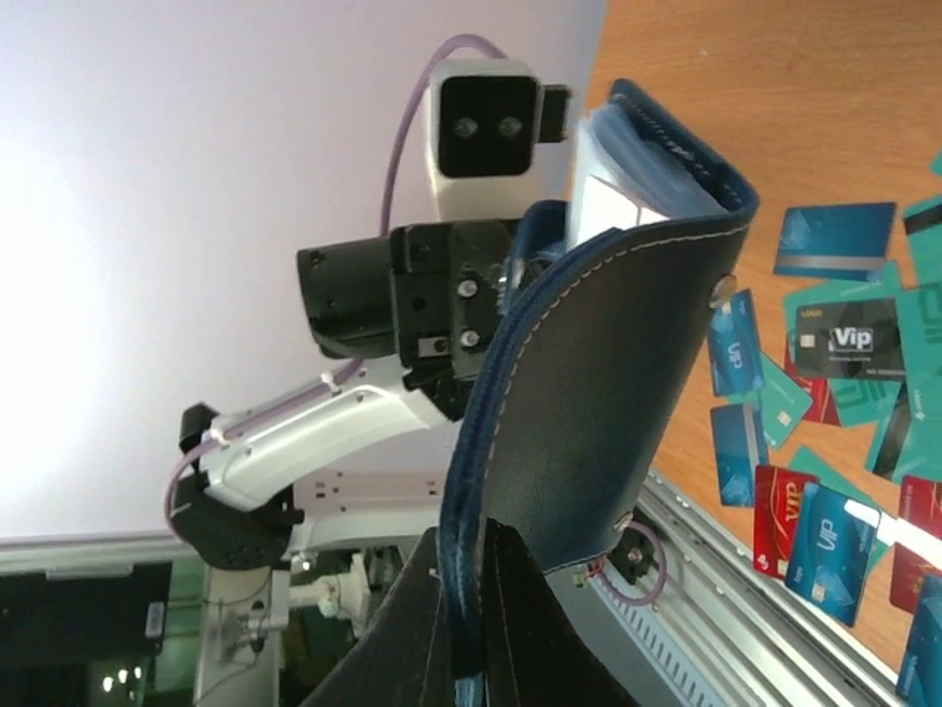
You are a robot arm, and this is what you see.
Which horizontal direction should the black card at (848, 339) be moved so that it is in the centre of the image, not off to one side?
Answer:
left
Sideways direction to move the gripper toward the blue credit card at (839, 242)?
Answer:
right
